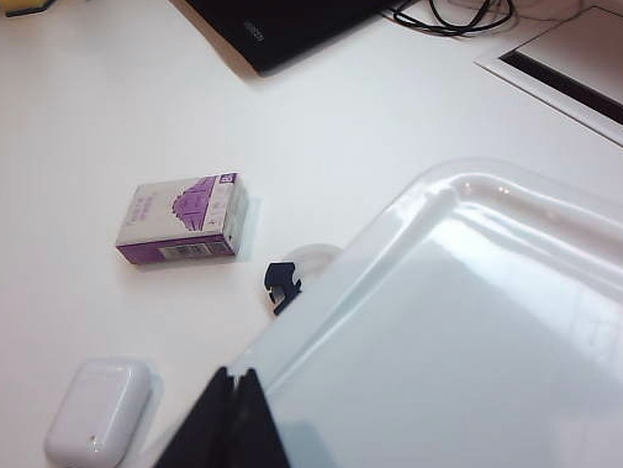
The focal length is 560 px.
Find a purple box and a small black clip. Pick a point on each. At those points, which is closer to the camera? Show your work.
Purple box: pixel (178, 219), depth ~ 35.2 cm
Small black clip: pixel (279, 283), depth ~ 31.0 cm
Comparison: 31.0 < 35.2
Closer: small black clip
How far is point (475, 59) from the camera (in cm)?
43.0
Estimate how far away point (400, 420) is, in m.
0.249
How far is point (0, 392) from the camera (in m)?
0.329
